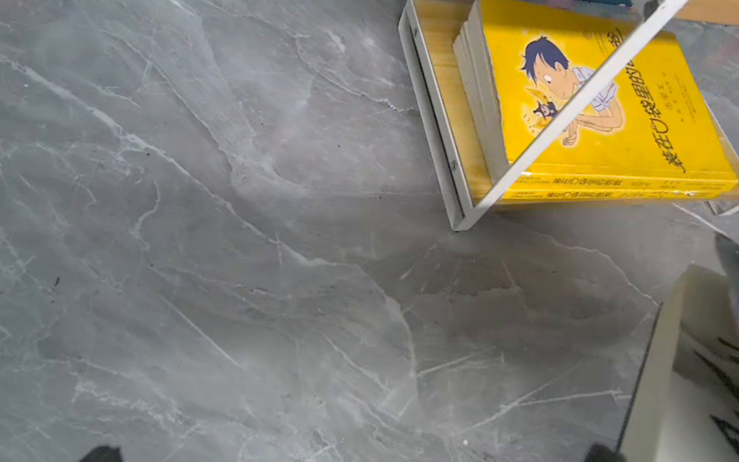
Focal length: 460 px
the point at (467, 77) depth (from camera)	37.1cm.
depth at the point at (684, 181)	36.3cm.
the point at (5, 251) depth from viewpoint	27.1cm.
